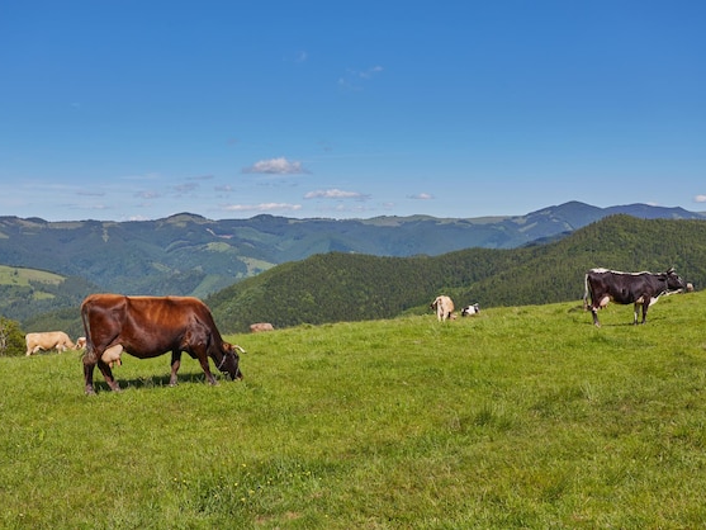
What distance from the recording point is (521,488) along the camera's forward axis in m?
7.37

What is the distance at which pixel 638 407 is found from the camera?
435 inches

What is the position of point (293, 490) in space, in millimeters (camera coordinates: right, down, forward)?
(-940, 3548, 8289)

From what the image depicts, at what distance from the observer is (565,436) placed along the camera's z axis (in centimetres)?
961

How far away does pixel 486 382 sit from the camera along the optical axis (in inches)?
588

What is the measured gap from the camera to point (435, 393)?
45.8ft

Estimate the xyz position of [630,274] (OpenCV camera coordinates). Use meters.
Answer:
(13.14, 0.47, 25.18)

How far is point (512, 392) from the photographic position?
13486mm

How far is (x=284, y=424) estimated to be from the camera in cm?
1183

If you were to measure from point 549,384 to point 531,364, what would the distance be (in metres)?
2.87

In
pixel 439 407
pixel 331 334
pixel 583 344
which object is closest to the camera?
pixel 439 407

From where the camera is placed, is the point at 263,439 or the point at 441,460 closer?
the point at 441,460

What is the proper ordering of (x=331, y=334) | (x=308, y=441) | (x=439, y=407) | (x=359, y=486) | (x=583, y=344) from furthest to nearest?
(x=331, y=334), (x=583, y=344), (x=439, y=407), (x=308, y=441), (x=359, y=486)

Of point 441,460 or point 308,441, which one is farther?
point 308,441

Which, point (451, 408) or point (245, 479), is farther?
point (451, 408)

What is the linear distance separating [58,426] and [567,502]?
10.6 metres

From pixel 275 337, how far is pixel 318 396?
13055 mm

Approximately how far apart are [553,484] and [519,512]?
3.23 ft

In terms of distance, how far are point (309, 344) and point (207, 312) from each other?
299 inches

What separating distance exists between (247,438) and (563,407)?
6.95m

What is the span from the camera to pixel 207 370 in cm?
1618

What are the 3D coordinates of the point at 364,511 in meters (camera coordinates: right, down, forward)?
(0.16, 3.40, 7.26)

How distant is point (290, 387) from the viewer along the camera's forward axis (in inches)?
602
